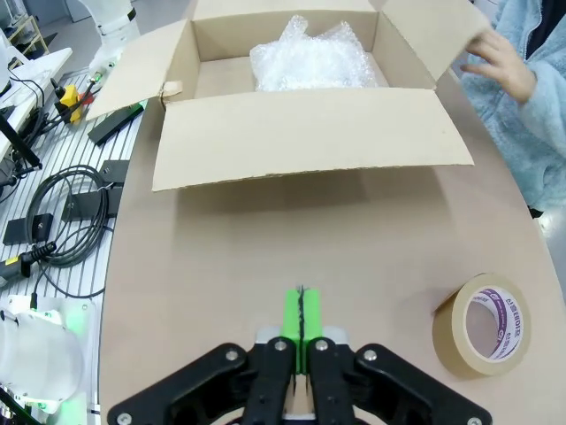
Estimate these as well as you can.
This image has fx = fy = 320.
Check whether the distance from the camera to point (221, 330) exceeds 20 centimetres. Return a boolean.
true
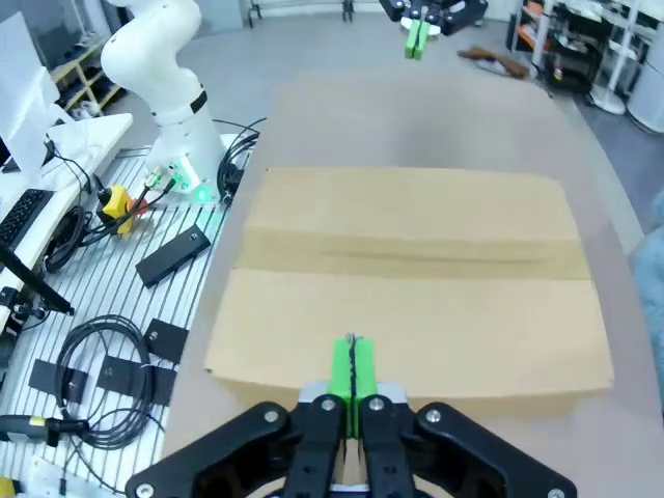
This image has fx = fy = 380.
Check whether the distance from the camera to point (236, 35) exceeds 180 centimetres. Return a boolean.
true
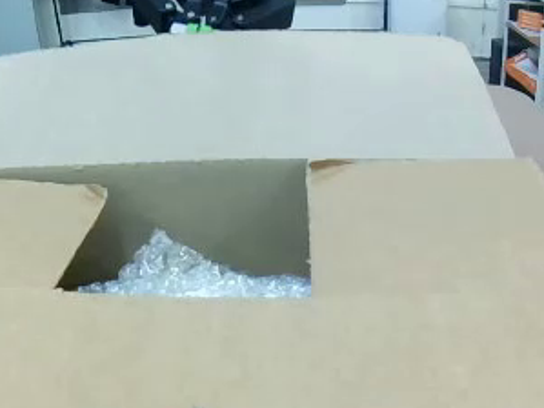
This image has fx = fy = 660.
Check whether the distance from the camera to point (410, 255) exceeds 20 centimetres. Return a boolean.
true
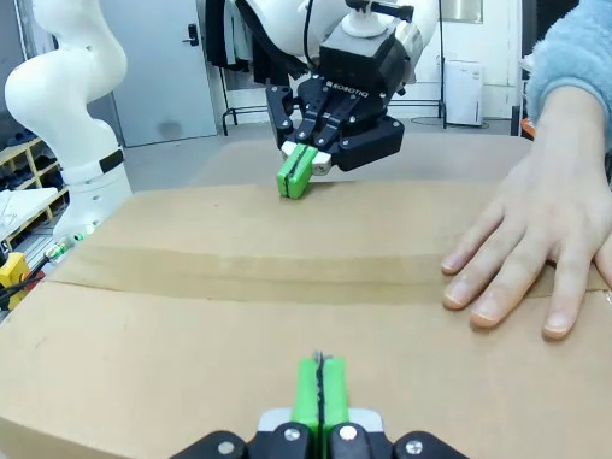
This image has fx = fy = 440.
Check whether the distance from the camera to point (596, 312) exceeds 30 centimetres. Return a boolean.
false
